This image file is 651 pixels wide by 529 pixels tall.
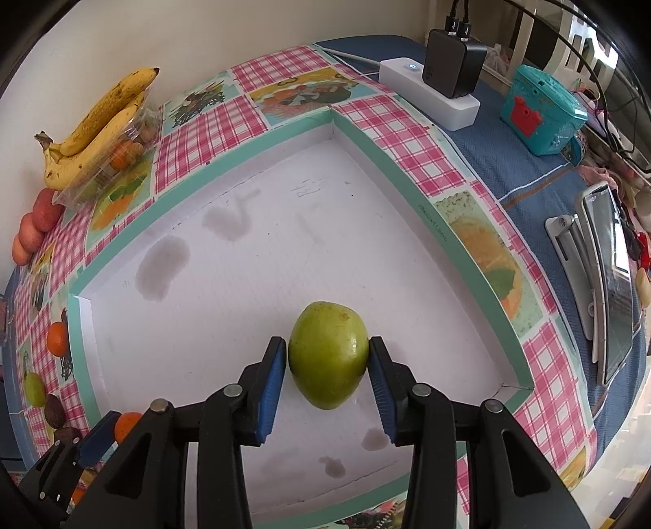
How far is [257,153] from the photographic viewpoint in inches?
6.53

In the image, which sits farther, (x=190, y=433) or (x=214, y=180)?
(x=214, y=180)

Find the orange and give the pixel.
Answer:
(127, 425)

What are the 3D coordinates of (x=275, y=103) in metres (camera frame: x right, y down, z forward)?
(-0.052, -0.185, 0.212)

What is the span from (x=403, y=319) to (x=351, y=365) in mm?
54

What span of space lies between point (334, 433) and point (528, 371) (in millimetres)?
117

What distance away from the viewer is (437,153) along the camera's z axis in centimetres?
17.5

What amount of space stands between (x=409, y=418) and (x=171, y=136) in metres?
0.355

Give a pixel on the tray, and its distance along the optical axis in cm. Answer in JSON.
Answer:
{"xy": [285, 252], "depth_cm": 15.9}

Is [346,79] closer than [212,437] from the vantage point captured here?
No

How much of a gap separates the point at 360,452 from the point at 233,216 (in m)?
0.179

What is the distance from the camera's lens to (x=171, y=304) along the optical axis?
0.157 meters

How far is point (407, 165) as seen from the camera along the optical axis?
0.573 ft

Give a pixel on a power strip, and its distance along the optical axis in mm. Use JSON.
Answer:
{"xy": [429, 95], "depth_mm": 176}

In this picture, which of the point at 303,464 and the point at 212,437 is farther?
the point at 303,464

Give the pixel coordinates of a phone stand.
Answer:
(573, 274)

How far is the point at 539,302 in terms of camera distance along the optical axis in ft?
0.435

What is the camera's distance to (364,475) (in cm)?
11.5

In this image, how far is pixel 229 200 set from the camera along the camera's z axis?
0.578 feet

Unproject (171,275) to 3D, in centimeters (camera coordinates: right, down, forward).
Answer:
(-11.5, -0.3, 16.4)

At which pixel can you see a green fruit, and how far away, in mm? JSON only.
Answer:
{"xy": [328, 359], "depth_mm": 100}

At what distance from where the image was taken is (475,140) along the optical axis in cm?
17.8
